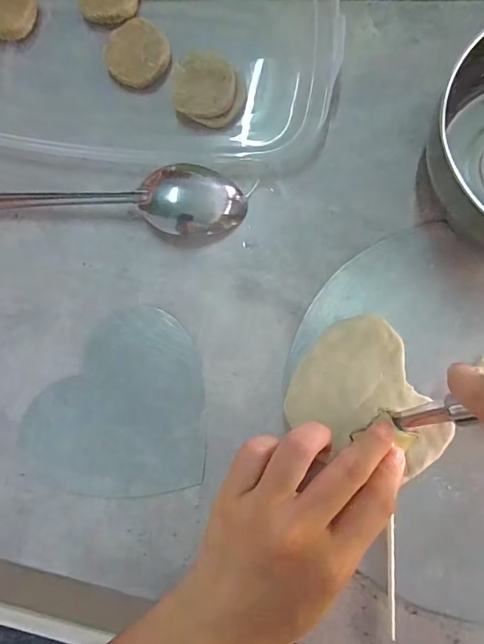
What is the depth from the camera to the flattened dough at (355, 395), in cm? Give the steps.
Edges: (304, 354), (449, 445)
True size across the line of sight ≈ 9.3 cm
Apparent size = √((449 - 304)² + (445 - 354)²) = 171 px
Focal length ≈ 430 px
Depth = focal length × true size / apparent size = 430 × 9.3 / 171 = 23.4 cm
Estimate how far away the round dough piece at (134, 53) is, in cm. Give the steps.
Edges: (137, 17), (137, 90)
True size across the line of sight ≈ 4.4 cm
Apparent size = 90 - 17 = 73 px
Depth = focal length × true size / apparent size = 430 × 4.4 / 73 = 25.9 cm
